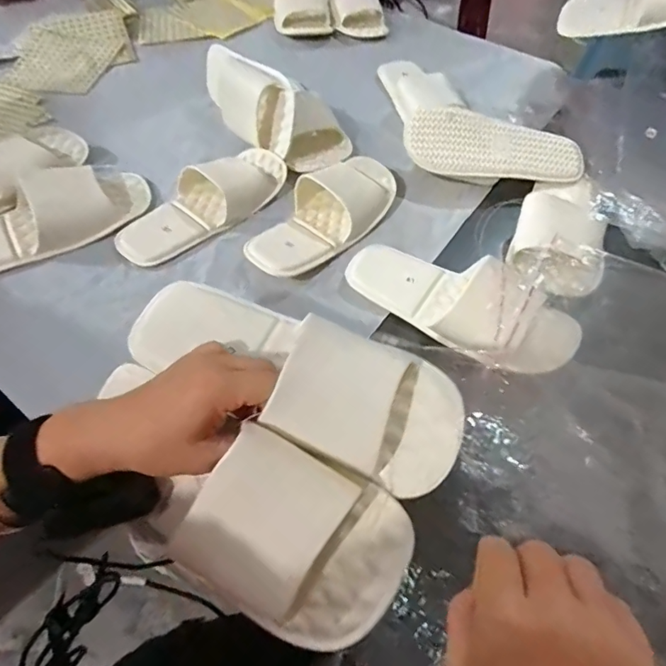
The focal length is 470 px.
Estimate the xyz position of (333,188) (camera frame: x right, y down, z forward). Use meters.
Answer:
(0.000, -0.173, 0.560)

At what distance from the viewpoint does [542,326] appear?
0.470 meters

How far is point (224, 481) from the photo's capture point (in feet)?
0.946

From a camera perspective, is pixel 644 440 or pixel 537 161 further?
pixel 537 161

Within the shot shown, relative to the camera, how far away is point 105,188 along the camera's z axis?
0.586 meters

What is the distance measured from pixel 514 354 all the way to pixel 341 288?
20.3 cm

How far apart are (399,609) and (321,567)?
0.071 m

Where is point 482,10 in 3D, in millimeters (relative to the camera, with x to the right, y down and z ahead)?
(404, -874, 1260)

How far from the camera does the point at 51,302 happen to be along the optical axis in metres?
0.524

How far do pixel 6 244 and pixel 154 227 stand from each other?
17.4 cm

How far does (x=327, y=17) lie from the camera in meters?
0.891

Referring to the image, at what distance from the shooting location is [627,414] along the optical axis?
0.411 meters

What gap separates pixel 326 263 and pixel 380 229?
93mm

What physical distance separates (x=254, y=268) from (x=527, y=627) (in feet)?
1.436

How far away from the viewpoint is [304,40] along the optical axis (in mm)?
886

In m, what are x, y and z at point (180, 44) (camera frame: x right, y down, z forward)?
(-0.278, -0.524, 0.847)

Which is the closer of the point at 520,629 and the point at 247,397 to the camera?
the point at 520,629

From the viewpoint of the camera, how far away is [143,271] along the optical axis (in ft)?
1.799

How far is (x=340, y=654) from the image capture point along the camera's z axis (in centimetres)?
28.3

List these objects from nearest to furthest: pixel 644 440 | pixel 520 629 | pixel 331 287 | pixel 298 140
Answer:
pixel 520 629
pixel 644 440
pixel 331 287
pixel 298 140

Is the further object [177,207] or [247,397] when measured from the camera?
[177,207]

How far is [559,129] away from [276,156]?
0.447m

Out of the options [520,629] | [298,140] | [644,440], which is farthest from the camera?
[298,140]
